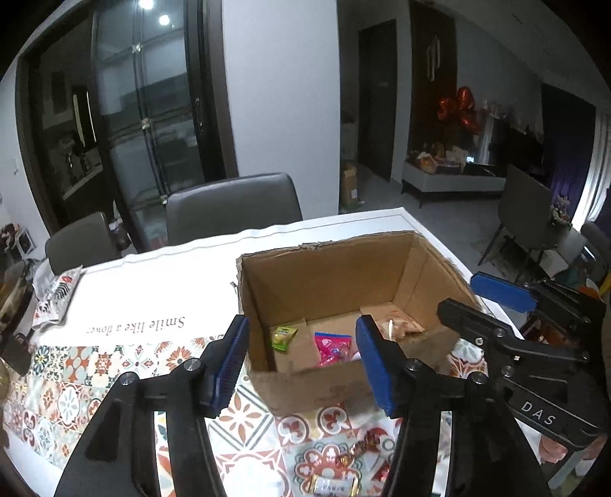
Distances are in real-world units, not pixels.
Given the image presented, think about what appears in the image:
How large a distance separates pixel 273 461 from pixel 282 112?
1323mm

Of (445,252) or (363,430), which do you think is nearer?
(363,430)

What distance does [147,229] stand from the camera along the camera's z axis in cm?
137.4

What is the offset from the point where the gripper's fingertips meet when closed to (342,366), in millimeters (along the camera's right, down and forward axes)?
(30, 46, 32)

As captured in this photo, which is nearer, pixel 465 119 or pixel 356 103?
pixel 465 119

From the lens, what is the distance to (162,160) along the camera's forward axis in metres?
1.122

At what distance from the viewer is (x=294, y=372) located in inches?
6.17

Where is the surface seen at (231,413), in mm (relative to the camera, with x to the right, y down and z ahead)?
(-95, 204, 255)

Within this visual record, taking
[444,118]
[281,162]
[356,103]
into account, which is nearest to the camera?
[281,162]

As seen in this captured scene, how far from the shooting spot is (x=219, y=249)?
0.532 metres

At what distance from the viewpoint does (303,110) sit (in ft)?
3.507

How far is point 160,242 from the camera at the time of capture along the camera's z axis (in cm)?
147.5

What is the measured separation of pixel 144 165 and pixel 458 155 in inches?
111.92

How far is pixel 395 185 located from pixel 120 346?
285.5 centimetres

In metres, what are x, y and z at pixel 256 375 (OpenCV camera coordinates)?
(-0.034, 0.084, 0.155)

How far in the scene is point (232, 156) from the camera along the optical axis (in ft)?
3.747

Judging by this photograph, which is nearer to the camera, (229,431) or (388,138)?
(229,431)

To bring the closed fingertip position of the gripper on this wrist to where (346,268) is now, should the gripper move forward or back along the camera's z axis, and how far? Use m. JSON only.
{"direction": "forward", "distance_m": 0.173}

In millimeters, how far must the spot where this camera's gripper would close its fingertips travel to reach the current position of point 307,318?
229

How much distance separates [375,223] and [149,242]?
5.072ft

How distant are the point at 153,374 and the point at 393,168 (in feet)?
9.387

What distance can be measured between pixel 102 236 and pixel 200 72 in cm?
96.0

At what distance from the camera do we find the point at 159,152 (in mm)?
1087

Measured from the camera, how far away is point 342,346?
0.989ft

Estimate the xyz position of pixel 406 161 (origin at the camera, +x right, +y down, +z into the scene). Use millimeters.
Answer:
(1100, -1043, 2163)

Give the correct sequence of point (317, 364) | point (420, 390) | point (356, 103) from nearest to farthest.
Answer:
1. point (420, 390)
2. point (317, 364)
3. point (356, 103)

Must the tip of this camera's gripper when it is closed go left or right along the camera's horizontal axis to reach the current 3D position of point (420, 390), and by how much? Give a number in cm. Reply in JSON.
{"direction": "right", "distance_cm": 3.9}
